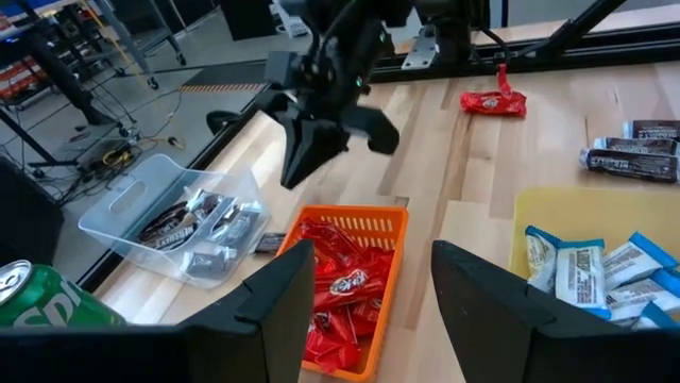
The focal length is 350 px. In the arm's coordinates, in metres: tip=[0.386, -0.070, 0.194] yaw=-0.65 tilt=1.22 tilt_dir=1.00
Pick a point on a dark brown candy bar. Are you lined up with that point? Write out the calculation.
Dark brown candy bar: pixel (645, 166)
Where the gripper would land if it went straight down: below the image
Error right in the image ≈ 0.252 m
Error up in the image ≈ 0.200 m
Image right, in the arm's axes = (cos(yaw), sin(yaw)) = (cos(-0.65), sin(-0.65)) = (0.796, -0.605)
Image up, in the arm's axes = (-sin(yaw), cos(yaw)) = (0.605, 0.796)
Move = error right × image right + error up × image up = 0.252 × (0.796, -0.605) + 0.200 × (0.605, 0.796) = (0.322, 0.007) m
Goal = tip + move = (0.386, -0.070) + (0.322, 0.007) = (0.708, -0.063) m
Length of the move = √(0.322² + 0.007²) = 0.322 m
Lined up (within 0.02 m)? 0.322 ≥ 0.02, so no
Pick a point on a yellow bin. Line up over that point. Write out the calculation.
Yellow bin: pixel (579, 213)
Where the gripper would land if it went straight down: below the image
Error right in the image ≈ 0.155 m
Error up in the image ≈ 0.134 m
Image right, in the arm's axes = (cos(yaw), sin(yaw)) = (cos(-0.65), sin(-0.65)) = (0.796, -0.605)
Image up, in the arm's axes = (-sin(yaw), cos(yaw)) = (0.605, 0.796)
Move = error right × image right + error up × image up = 0.155 × (0.796, -0.605) + 0.134 × (0.605, 0.796) = (0.204, 0.013) m
Goal = tip + move = (0.386, -0.070) + (0.204, 0.013) = (0.590, -0.057) m
Length of the move = √(0.204² + 0.013²) = 0.204 m
Already lined up (within 0.02 m)? 0.204 ≥ 0.02, so no
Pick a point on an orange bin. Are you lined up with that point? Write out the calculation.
Orange bin: pixel (374, 225)
Where the gripper would land if it went straight down: below the image
Error right in the image ≈ -0.015 m
Error up in the image ≈ 0.164 m
Image right, in the arm's axes = (cos(yaw), sin(yaw)) = (cos(-0.65), sin(-0.65)) = (0.796, -0.605)
Image up, in the arm's axes = (-sin(yaw), cos(yaw)) = (0.605, 0.796)
Move = error right × image right + error up × image up = -0.015 × (0.796, -0.605) + 0.164 × (0.605, 0.796) = (0.087, 0.140) m
Goal = tip + move = (0.386, -0.070) + (0.087, 0.140) = (0.473, 0.070) m
Length of the move = √(0.087² + 0.140²) = 0.165 m
Lined up (within 0.02 m)? 0.165 ≥ 0.02, so no
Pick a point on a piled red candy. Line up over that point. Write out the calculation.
Piled red candy: pixel (353, 266)
Where the gripper would land if it went straight down: below the image
Error right in the image ≈ -0.039 m
Error up in the image ≈ 0.125 m
Image right, in the arm's axes = (cos(yaw), sin(yaw)) = (cos(-0.65), sin(-0.65)) = (0.796, -0.605)
Image up, in the arm's axes = (-sin(yaw), cos(yaw)) = (0.605, 0.796)
Move = error right × image right + error up × image up = -0.039 × (0.796, -0.605) + 0.125 × (0.605, 0.796) = (0.045, 0.123) m
Goal = tip + move = (0.386, -0.070) + (0.045, 0.123) = (0.431, 0.053) m
Length of the move = √(0.045² + 0.123²) = 0.131 m
Already lined up (within 0.02 m)? 0.131 ≥ 0.02, so no
